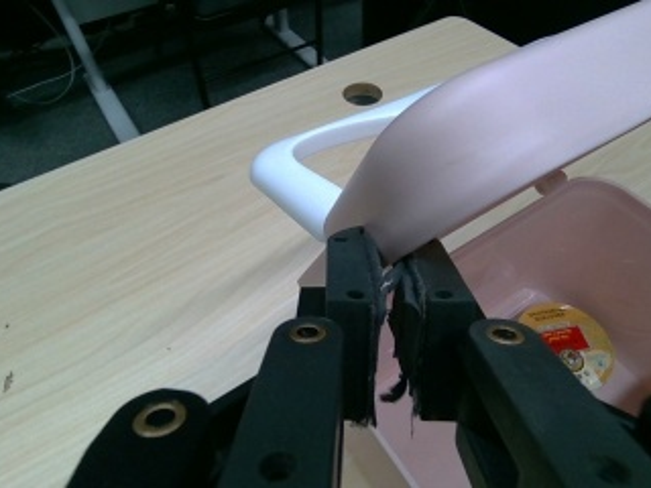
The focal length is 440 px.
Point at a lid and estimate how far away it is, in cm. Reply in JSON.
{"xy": [544, 123], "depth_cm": 8.7}
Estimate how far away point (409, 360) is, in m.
0.08
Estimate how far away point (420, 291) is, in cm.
8.2
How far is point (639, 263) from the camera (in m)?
0.29
